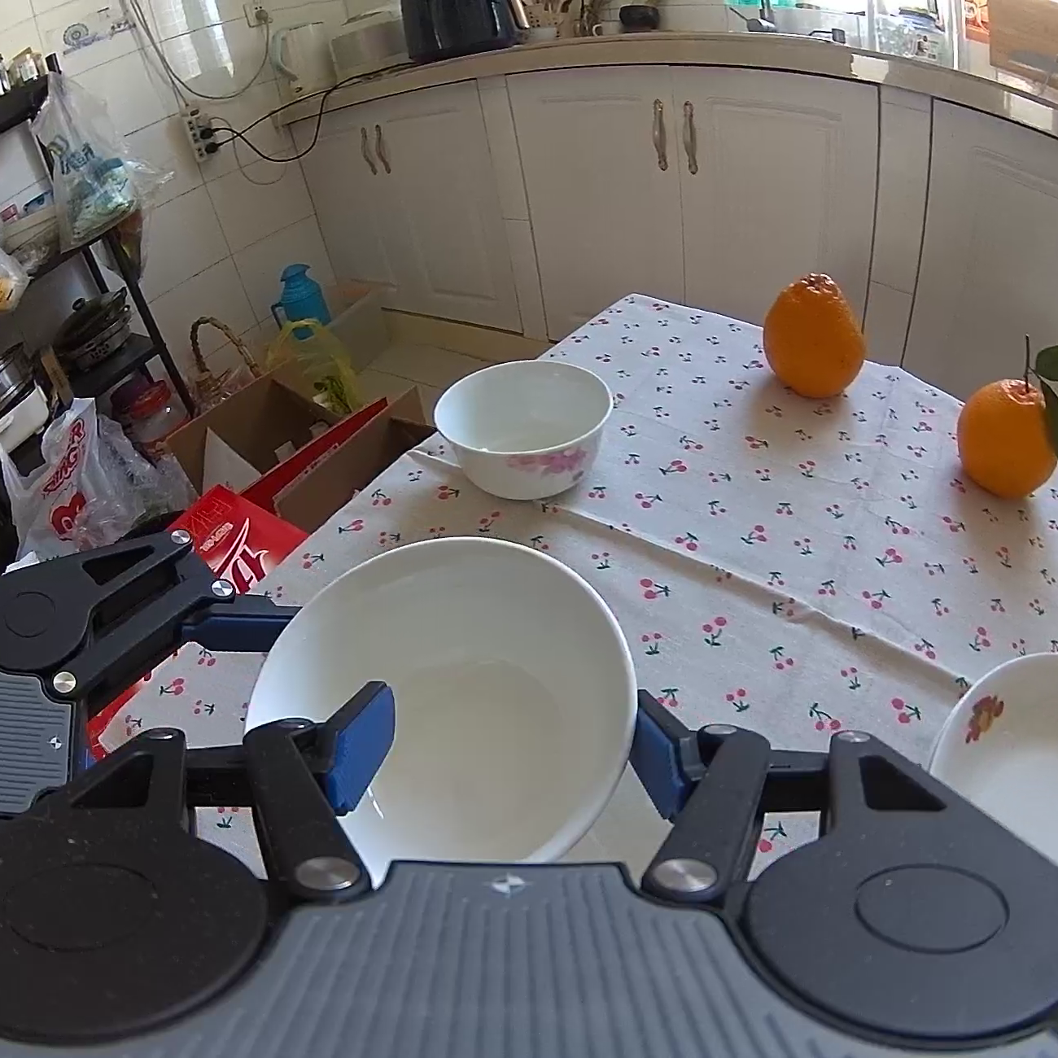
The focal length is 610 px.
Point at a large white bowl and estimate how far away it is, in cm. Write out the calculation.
Location: (521, 424)
Endpoints: (444, 436), (604, 424)
Size in the image = √((604 − 444)² + (436 − 424)²) = 160 px
True size ≈ 10.0 cm
Distance = focal length × true size ÷ size in the image = 610 × 10.0 ÷ 160 = 38.1 cm
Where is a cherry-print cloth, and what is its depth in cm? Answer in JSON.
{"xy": [802, 567], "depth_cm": 31.6}
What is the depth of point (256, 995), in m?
0.039
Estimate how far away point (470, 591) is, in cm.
17.2
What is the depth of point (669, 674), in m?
0.287
